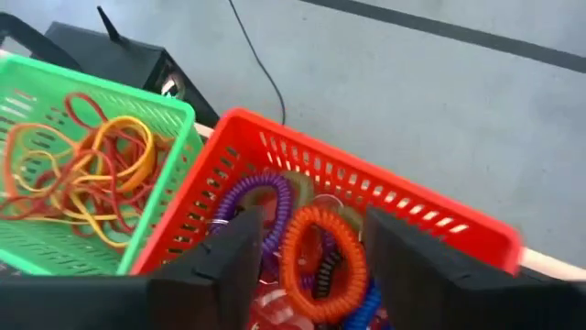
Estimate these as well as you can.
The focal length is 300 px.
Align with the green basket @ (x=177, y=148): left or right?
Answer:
Left
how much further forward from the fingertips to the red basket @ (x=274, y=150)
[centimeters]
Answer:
7.3 centimeters
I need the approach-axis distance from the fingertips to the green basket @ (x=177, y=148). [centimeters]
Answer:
5.8 centimeters
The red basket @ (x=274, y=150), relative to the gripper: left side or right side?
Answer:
Left
